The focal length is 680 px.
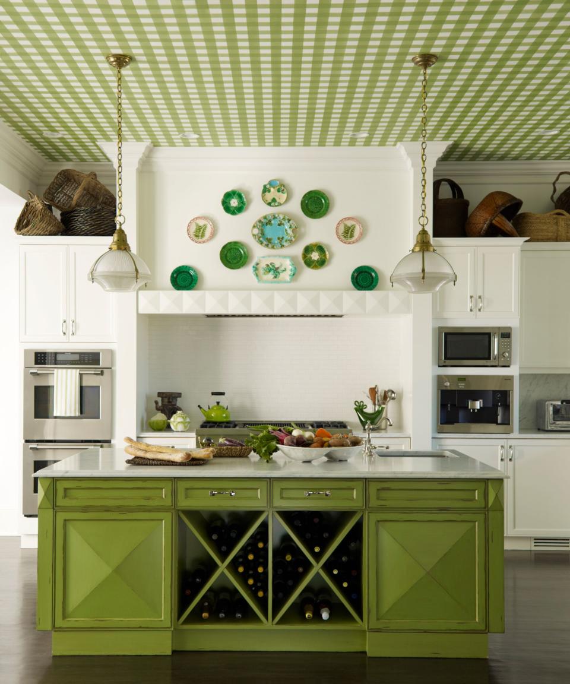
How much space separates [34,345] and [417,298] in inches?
123

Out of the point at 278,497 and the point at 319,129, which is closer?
the point at 278,497

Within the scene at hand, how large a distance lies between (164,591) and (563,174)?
16.2 ft

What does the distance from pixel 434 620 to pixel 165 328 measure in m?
3.68

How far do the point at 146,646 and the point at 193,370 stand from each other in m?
3.05

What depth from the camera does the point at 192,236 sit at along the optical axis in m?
5.71

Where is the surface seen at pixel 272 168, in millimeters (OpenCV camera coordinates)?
(-107, -1450, 5715)

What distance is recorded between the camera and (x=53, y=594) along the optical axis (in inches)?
135

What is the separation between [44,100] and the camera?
4.62 metres

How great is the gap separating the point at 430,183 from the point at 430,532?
315 cm

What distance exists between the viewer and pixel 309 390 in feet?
20.4

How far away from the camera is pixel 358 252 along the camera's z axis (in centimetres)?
573

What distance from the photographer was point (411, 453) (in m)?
4.14

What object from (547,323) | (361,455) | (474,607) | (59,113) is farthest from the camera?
(547,323)

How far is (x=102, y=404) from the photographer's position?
217 inches

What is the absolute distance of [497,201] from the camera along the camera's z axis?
18.4 feet

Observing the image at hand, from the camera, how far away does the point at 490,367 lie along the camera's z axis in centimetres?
559

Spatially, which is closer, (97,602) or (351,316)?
(97,602)

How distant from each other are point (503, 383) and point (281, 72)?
3.00 metres

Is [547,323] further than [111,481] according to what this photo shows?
Yes

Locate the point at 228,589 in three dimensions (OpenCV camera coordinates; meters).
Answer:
(-0.31, 1.36, 3.77)

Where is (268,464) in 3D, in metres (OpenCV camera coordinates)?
(-0.09, 0.66, 3.68)

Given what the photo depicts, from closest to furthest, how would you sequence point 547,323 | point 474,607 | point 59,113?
1. point 474,607
2. point 59,113
3. point 547,323
